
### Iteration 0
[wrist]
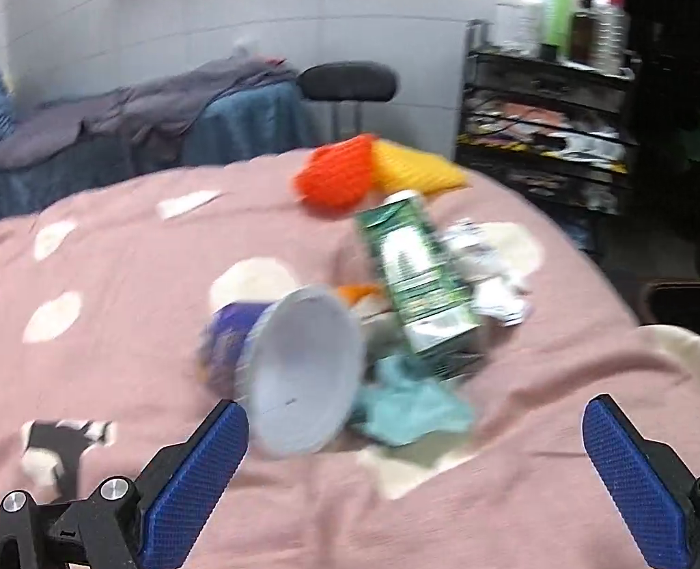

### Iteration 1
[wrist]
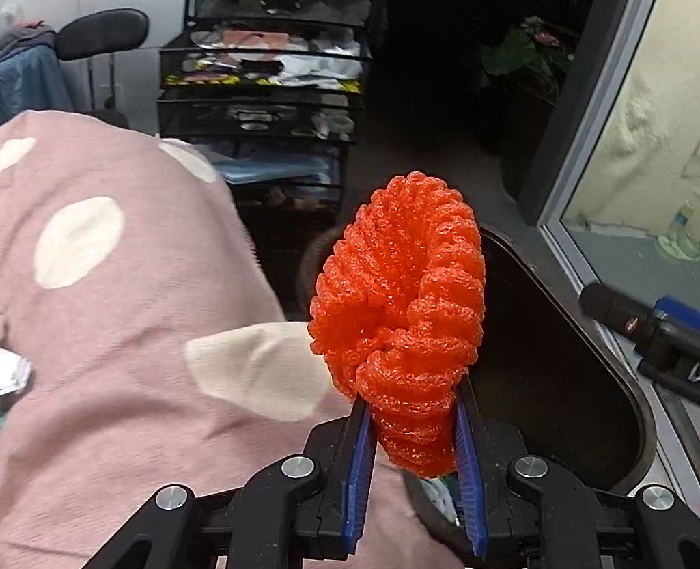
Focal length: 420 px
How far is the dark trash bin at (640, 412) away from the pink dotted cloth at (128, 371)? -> approx. 13.0 in
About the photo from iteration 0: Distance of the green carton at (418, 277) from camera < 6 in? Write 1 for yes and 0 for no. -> 0
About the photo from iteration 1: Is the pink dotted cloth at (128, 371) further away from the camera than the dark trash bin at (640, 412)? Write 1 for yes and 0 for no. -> 0
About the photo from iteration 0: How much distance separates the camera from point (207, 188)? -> approx. 17.4 in
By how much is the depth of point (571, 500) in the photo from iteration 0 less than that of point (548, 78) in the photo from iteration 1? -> 64.4 in
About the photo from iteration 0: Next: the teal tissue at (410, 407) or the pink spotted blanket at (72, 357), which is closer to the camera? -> the teal tissue
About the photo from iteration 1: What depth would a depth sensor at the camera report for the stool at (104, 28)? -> approx. 33.9 in
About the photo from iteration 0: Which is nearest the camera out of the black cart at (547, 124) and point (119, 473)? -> point (119, 473)
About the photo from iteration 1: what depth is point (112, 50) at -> approx. 35.6 in
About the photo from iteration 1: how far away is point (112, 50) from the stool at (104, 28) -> approx. 3.0 in
